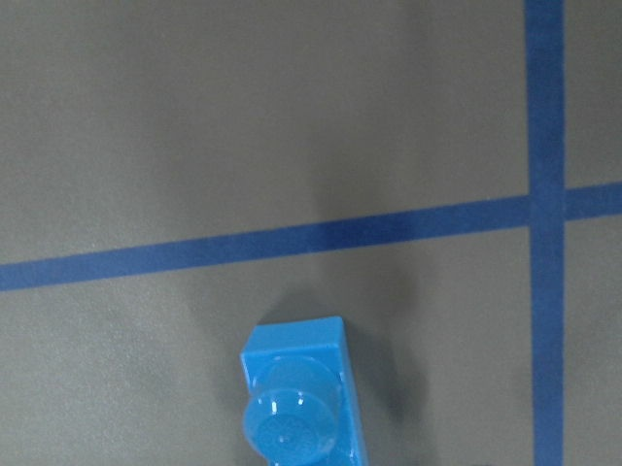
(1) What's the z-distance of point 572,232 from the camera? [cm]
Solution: It's 14.0cm away.
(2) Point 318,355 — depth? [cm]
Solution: Roughly 13.3cm from the viewpoint.
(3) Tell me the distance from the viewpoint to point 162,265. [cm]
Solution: 15.8cm.
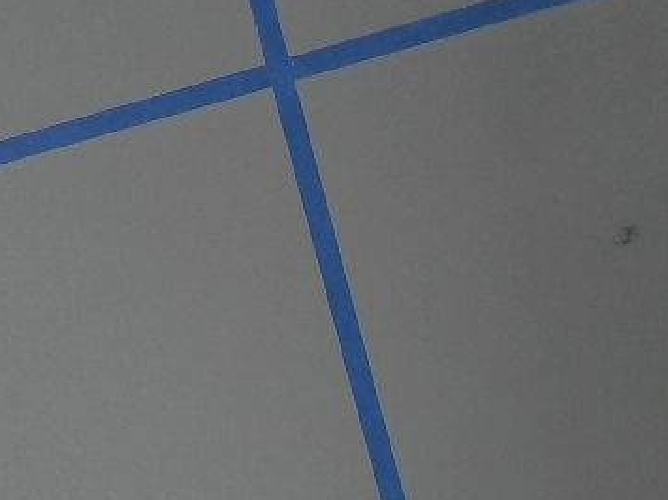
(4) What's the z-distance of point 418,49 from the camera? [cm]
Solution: It's 38.0cm away.
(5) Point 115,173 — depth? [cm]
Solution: Roughly 37.2cm from the viewpoint.
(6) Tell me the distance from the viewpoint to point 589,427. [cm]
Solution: 37.7cm.
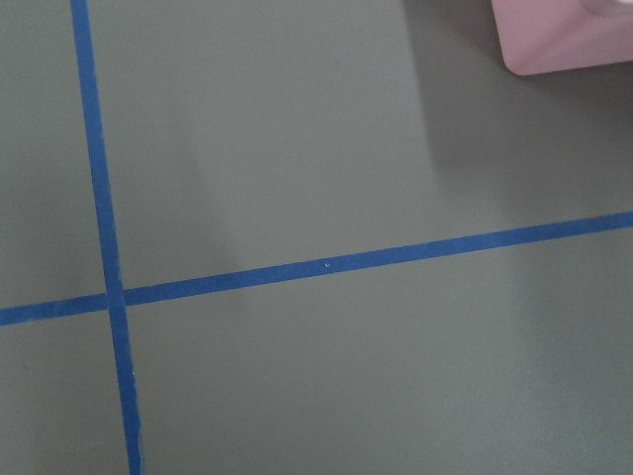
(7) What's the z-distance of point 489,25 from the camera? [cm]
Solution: It's 30.4cm away.
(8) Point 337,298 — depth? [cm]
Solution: Roughly 28.7cm from the viewpoint.
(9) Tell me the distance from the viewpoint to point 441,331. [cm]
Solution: 29.0cm.
